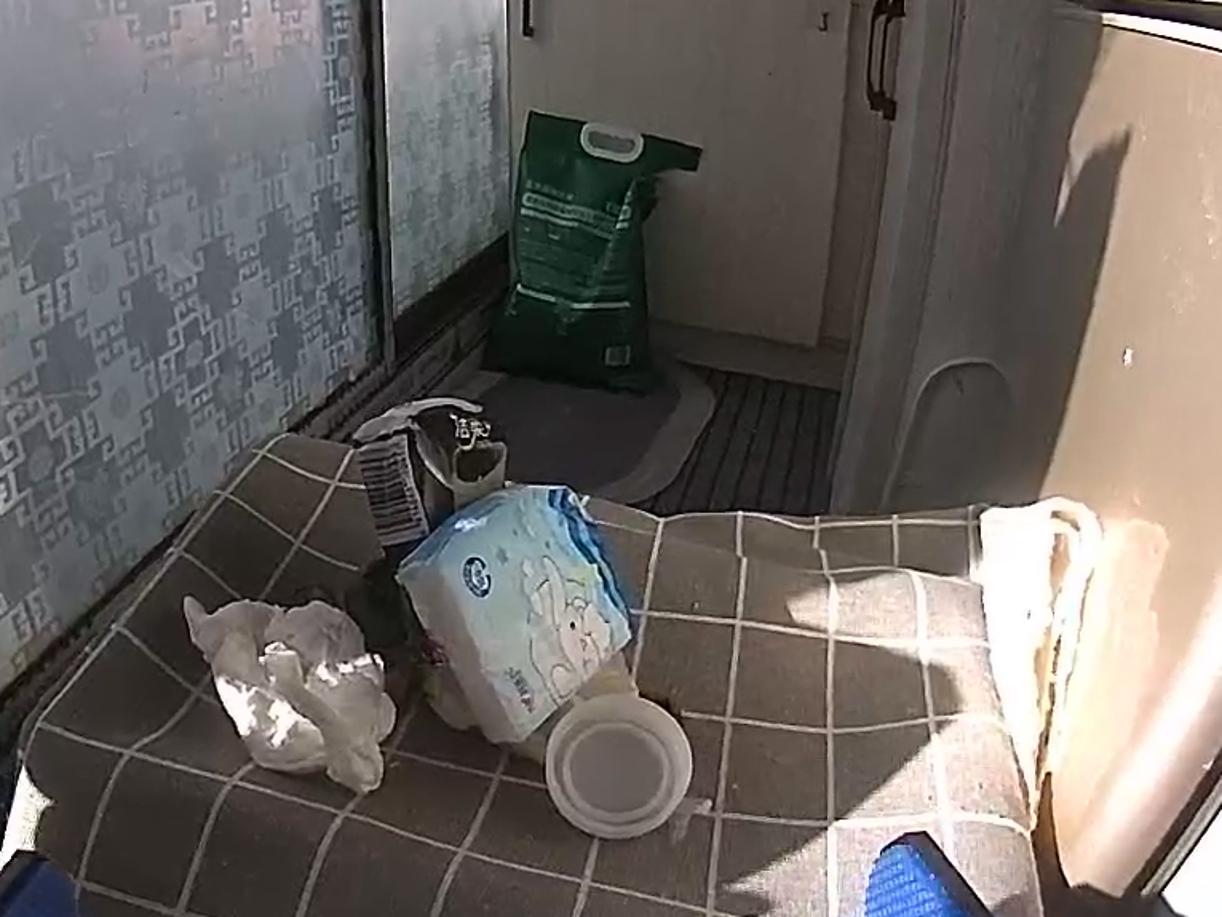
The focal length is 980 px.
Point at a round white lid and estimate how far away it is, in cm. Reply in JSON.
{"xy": [618, 767], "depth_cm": 26.3}
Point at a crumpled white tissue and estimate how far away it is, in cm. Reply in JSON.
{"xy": [304, 690], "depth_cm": 26.5}
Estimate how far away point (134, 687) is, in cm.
28.6
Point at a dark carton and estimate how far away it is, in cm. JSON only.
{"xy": [416, 472], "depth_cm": 27.6}
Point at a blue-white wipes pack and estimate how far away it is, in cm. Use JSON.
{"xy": [527, 615], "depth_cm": 26.9}
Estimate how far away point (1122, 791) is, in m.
0.222
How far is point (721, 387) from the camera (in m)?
1.514
